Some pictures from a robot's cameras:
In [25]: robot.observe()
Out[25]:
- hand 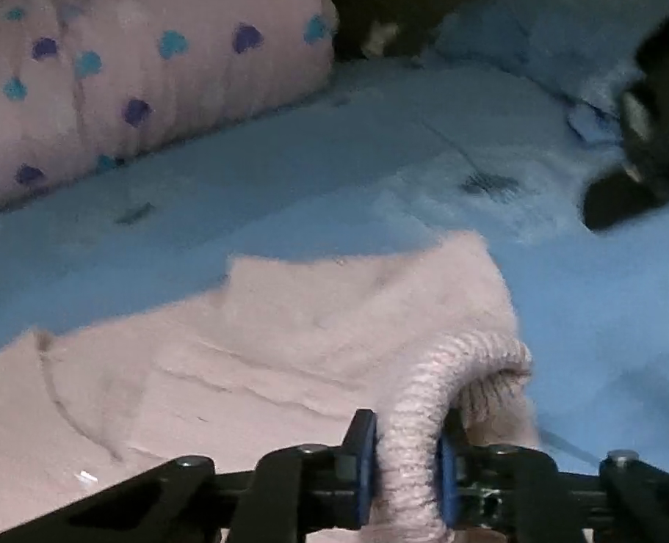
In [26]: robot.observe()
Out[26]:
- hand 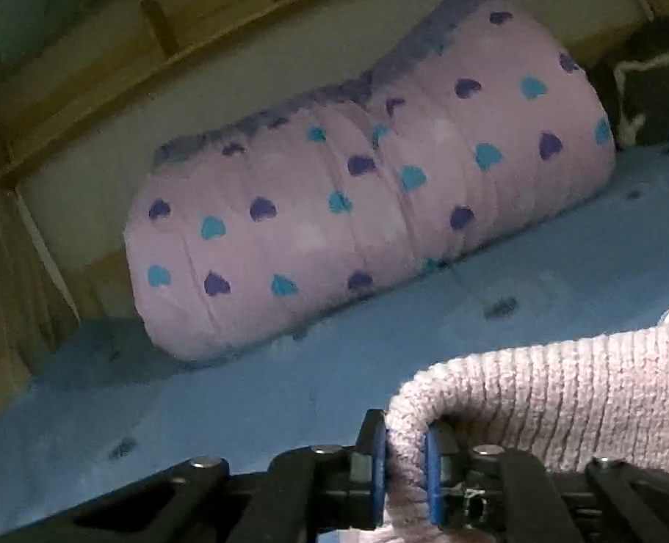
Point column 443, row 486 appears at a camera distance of 10 cm.
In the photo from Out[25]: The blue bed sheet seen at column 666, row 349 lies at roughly 22 cm from the camera.
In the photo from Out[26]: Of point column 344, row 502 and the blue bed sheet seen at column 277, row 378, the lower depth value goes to point column 344, row 502.
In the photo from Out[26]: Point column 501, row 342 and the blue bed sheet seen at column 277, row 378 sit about 35 cm from each other.
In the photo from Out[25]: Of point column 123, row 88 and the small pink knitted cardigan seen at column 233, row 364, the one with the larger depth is point column 123, row 88.
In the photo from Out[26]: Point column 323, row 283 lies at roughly 89 cm from the camera.
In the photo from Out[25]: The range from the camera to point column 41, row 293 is 46 cm.
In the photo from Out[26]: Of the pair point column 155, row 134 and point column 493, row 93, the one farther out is point column 155, row 134.
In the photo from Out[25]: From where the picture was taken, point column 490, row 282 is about 28 cm away.
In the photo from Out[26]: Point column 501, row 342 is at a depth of 59 cm.
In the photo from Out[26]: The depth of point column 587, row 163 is 83 cm.
